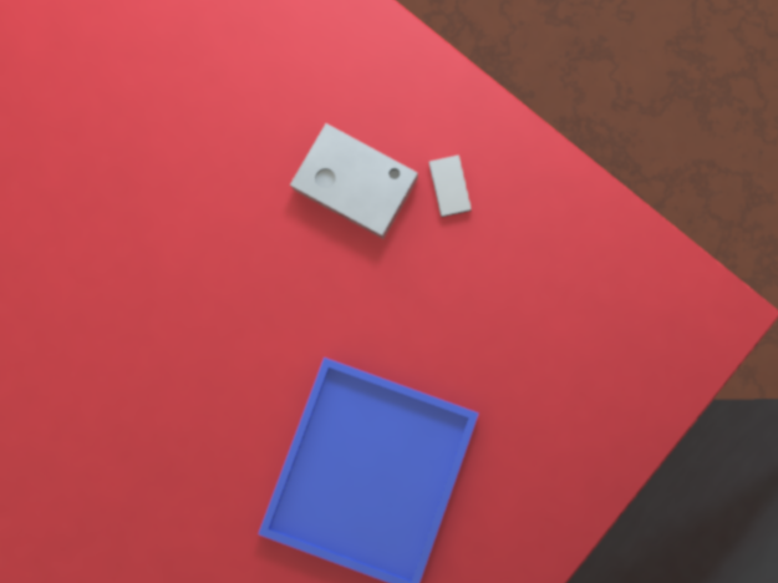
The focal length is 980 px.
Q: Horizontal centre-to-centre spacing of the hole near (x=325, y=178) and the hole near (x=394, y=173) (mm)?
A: 63 millimeters.
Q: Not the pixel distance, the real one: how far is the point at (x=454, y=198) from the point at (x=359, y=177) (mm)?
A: 90 millimeters.
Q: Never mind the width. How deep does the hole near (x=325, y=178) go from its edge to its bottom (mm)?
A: 5 millimeters.
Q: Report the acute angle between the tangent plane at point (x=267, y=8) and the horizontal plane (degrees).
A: 0°.
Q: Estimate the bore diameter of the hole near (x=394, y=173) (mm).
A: 11 millimeters.
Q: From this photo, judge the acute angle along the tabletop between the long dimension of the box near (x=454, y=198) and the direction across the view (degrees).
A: 78°.
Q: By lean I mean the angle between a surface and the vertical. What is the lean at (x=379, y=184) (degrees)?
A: 90°.
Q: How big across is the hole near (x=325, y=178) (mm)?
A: 19 millimeters.
